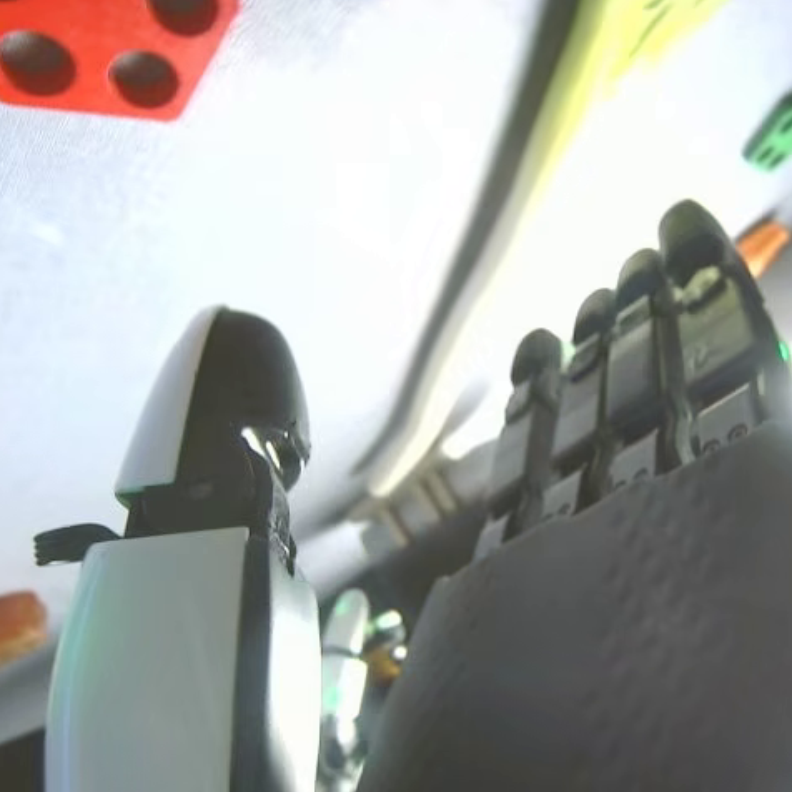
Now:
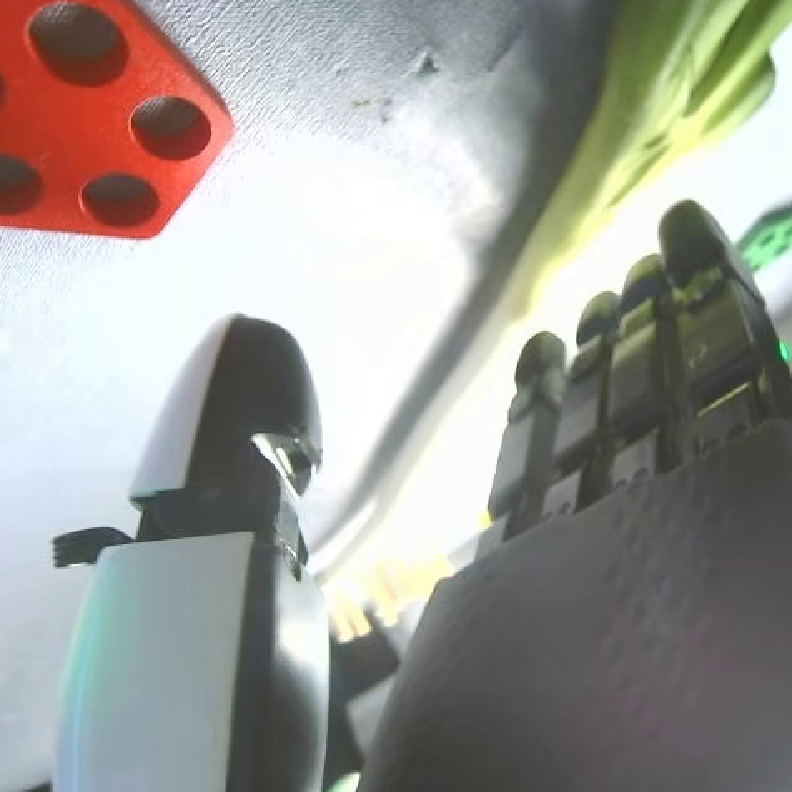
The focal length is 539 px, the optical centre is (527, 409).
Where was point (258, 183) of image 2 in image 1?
[267, 62]
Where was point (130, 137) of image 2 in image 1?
[147, 11]
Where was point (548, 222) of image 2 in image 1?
[551, 99]
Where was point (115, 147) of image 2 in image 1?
[135, 22]
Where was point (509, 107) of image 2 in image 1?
out of view
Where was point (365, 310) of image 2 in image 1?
[379, 203]
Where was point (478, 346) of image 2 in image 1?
[492, 243]
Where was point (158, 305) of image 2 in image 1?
[188, 195]
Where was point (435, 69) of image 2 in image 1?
out of view
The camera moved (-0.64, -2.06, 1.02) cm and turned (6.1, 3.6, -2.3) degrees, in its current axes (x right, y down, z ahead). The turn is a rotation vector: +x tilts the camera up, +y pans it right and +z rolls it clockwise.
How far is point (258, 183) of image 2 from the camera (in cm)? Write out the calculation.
Match in image 1: (267, 62)
Lens distortion: small
With the camera's turn undone = (267, 62) rotated by (-6.1, -3.6, 2.3) degrees = (254, 119)
Disparity in y = 119 - 183 = -64 px
Pixels from centre = 119 - 409 = -290 px
Depth = (focal length * move down - pixels from centre * move ahead) / disparity = (539 * (-2.06) - (-290) * 1.02) / (-64) = (-1110.34 - (-295.8)) / (-64) = -814.54 / (-64) = 12.7 cm
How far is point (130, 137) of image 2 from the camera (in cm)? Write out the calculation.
Match in image 1: (147, 11)
Lens distortion: too large to triangulate
Depth ~ 9.5 cm
